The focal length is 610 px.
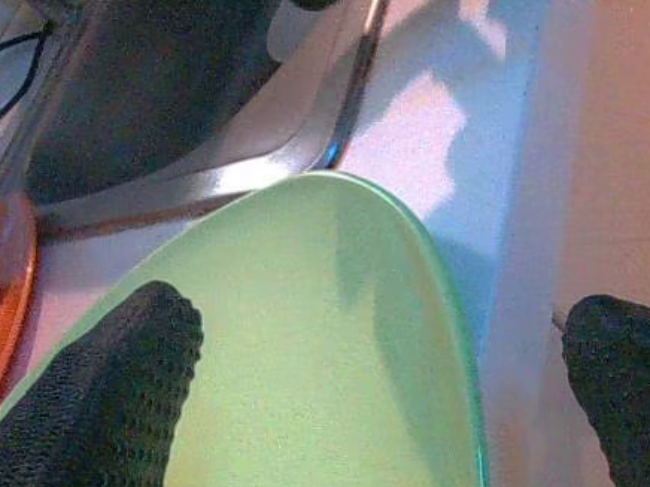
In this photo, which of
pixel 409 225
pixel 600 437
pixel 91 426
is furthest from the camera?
pixel 409 225

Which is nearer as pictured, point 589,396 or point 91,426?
point 91,426

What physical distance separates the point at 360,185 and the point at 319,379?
0.055 meters

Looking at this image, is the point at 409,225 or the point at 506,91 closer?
the point at 409,225

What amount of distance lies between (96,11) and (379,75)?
428 mm

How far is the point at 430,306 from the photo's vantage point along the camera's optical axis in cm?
12.8

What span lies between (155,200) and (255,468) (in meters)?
0.168

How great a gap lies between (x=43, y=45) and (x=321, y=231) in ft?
1.717

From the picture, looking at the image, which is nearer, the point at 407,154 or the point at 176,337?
the point at 176,337

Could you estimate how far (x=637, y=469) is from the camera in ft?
0.260

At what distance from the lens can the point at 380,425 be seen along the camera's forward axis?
0.145 metres

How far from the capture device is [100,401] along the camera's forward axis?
6.9 cm

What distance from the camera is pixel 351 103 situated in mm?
231

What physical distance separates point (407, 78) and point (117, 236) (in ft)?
0.587

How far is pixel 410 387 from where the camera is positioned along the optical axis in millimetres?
139

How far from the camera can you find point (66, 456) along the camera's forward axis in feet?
0.204

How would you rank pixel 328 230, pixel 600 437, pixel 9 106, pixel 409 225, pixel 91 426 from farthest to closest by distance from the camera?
pixel 9 106 > pixel 328 230 > pixel 409 225 > pixel 600 437 > pixel 91 426

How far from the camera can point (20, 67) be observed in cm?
57.3

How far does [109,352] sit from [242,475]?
113mm

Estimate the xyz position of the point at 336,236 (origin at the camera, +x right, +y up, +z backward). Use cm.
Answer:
(0.3, 0.2, -17.5)

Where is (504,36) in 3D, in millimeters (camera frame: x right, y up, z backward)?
(58, 67, -199)

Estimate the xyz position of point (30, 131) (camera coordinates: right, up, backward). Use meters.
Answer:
(-0.244, 0.092, -0.507)

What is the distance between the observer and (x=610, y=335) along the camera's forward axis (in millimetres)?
86
